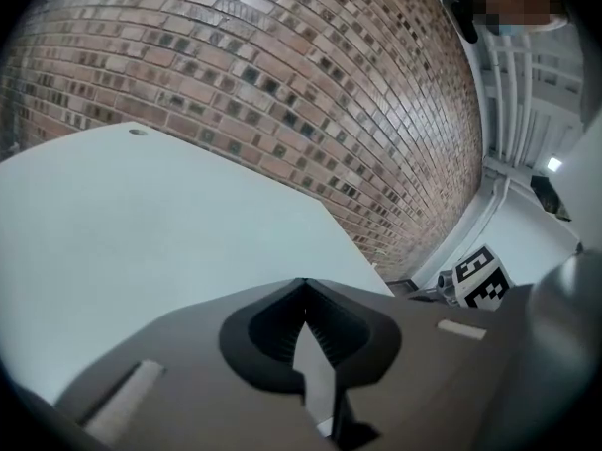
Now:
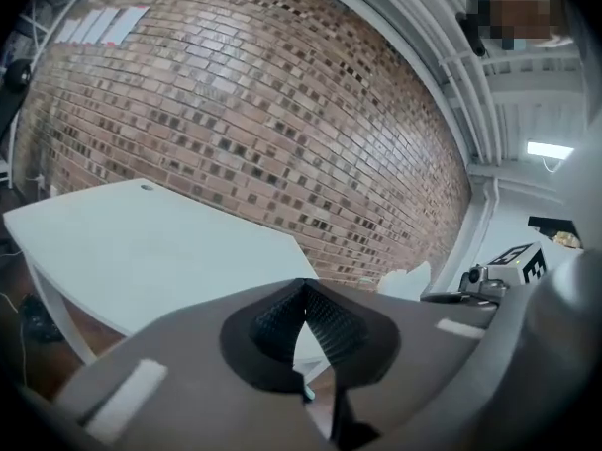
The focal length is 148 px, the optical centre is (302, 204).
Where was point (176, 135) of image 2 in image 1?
[183, 60]
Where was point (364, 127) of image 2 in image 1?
[413, 89]
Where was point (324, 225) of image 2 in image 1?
[353, 191]
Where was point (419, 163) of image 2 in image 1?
[449, 143]
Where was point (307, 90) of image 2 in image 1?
[361, 30]
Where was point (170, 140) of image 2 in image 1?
[174, 68]
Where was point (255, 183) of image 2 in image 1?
[286, 132]
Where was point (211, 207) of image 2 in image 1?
[224, 158]
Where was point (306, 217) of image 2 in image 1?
[337, 180]
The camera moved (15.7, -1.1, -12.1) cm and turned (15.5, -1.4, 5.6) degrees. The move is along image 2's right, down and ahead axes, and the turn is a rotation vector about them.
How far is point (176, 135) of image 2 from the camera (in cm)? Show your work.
Same point in image 1: (183, 60)
Lens distortion: too large to triangulate
Depth by eye ≈ 50.9 cm
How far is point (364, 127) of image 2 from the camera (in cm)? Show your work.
Same point in image 1: (413, 89)
Lens distortion: too large to triangulate
Depth by eye ≈ 80.4 cm
